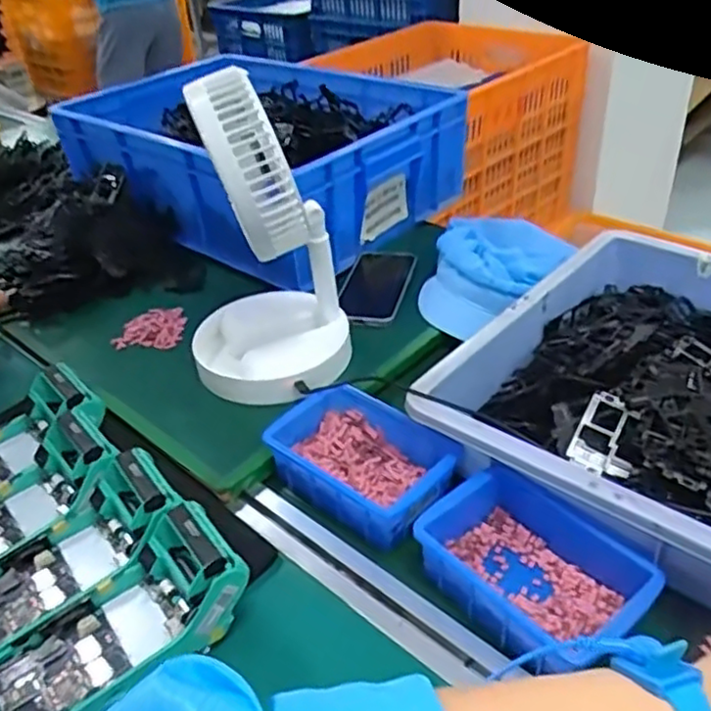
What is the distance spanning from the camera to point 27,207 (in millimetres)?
992

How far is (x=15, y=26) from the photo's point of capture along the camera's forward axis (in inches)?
78.83

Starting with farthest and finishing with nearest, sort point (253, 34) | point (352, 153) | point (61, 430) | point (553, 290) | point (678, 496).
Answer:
point (253, 34) > point (352, 153) > point (553, 290) > point (61, 430) > point (678, 496)

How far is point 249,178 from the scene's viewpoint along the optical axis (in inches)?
20.70

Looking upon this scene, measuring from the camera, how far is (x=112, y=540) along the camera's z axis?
20.87 inches

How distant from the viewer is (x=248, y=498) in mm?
590

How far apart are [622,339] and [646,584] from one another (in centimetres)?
24.0

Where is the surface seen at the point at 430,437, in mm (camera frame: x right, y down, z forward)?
(63, 69, 581)

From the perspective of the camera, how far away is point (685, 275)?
27.34 inches

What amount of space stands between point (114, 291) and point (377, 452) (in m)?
0.406

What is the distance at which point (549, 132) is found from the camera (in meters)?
1.387

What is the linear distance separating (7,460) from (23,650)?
210mm

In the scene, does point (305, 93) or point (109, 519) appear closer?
point (109, 519)

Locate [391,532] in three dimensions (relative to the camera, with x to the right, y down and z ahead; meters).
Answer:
(0.027, 0.135, 0.530)

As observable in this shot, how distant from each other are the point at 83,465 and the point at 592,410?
39.8cm

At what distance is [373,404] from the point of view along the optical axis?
61.1cm

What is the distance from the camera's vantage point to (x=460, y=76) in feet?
5.032

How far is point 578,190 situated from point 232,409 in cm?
113.9

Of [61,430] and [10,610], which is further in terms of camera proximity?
[61,430]

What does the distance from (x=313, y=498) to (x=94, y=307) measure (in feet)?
1.311

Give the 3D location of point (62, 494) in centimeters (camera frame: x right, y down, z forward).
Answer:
(-24.0, 11.3, 56.7)

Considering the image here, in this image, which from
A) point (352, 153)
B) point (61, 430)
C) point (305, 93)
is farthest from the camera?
point (305, 93)

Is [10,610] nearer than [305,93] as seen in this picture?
Yes
